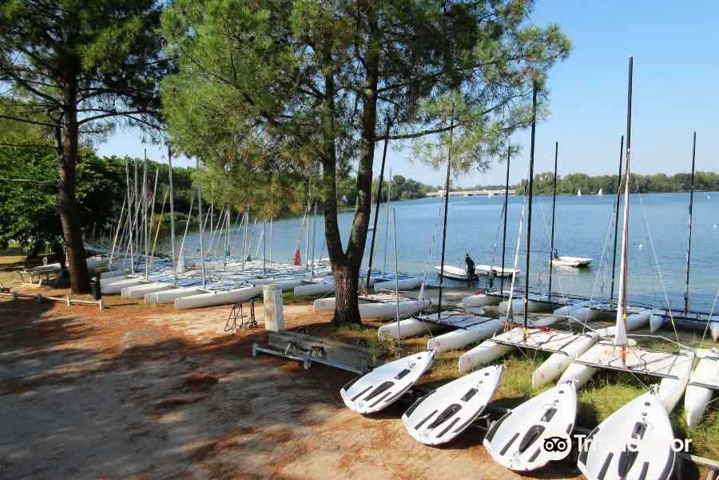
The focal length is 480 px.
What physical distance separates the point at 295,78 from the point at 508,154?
4356 mm

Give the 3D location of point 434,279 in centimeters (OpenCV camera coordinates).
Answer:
(390, 204, 2502)

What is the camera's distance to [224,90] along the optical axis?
8.58 m

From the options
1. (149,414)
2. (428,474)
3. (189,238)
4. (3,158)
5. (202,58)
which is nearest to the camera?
(428,474)

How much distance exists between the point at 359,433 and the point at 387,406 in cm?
71

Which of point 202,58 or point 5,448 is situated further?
point 202,58

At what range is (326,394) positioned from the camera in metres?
7.23

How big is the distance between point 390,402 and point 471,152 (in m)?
4.55

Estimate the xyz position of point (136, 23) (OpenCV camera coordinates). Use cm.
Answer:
(-596, -577, 1293)

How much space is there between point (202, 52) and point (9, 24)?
736 centimetres

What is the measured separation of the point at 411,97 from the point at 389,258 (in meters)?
25.0

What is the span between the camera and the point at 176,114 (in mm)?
9047

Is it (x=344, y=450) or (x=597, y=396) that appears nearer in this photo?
(x=344, y=450)

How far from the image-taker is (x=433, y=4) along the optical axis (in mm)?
8781

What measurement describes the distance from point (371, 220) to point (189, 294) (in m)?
40.0

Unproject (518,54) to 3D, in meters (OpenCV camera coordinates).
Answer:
(2.94, -3.41, 8.93)

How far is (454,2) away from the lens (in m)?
9.43

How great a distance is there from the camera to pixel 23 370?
8641 millimetres

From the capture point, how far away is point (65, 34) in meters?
13.3

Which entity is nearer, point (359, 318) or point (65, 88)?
point (359, 318)

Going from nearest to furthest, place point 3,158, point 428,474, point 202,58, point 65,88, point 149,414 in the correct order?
1. point 428,474
2. point 149,414
3. point 202,58
4. point 65,88
5. point 3,158

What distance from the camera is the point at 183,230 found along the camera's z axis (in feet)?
201

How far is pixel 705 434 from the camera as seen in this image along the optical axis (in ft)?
18.5
